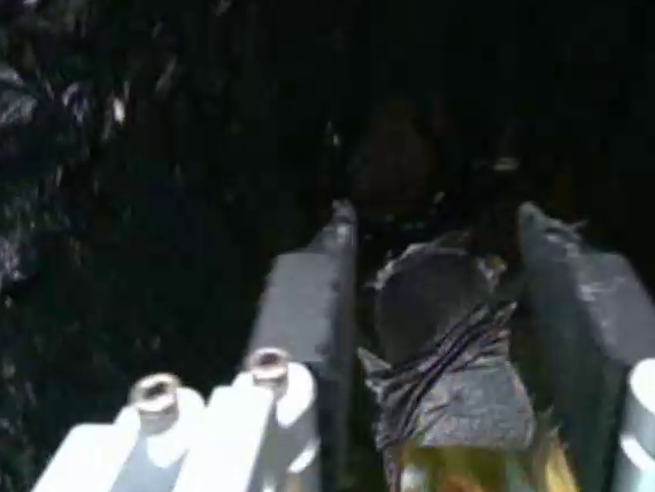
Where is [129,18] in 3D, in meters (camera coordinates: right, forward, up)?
(-0.075, 0.224, 0.065)

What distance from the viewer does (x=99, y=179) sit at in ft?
0.72

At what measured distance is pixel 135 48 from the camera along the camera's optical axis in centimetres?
22.8

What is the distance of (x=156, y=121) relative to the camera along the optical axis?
0.24 meters

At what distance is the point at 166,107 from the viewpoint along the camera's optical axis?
24.2cm

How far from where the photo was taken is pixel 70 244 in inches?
8.12

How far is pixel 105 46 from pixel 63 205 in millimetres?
48

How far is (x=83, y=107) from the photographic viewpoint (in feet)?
0.71

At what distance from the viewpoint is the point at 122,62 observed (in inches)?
8.90

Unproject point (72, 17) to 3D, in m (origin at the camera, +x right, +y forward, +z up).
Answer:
(-0.089, 0.209, 0.060)

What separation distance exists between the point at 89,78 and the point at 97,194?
32 millimetres

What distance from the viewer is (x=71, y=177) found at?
211 millimetres

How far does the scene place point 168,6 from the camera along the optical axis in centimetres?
23.4

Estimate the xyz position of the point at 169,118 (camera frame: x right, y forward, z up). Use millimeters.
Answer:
(-65, 245, 40)
